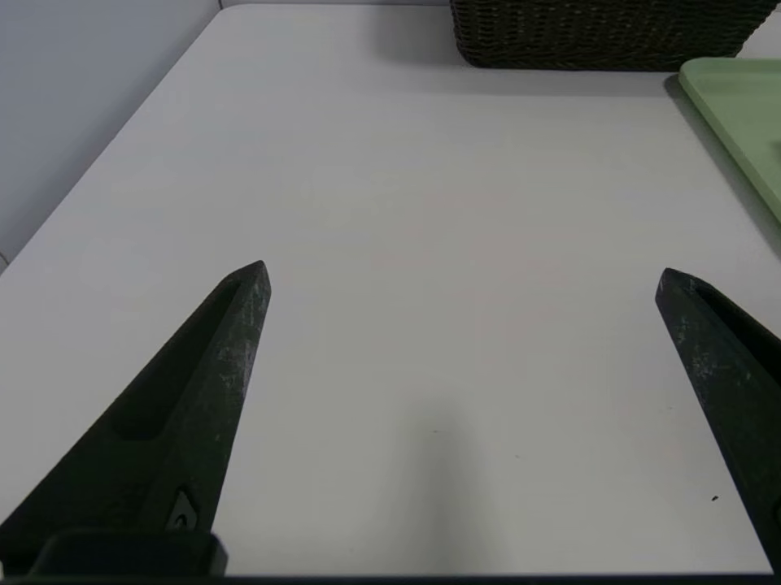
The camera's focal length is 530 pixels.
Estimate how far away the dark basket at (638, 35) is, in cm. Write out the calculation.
Real span ≈ 23.4 cm
Edges: (455, 35), (749, 35)
Apparent span = 749 - 455 = 294 px
Distance = focal length * real span / apparent span = 530 * 23.4 / 294 = 42.2 cm
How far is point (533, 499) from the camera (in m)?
0.194
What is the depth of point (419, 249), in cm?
29.0
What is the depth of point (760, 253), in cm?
28.8
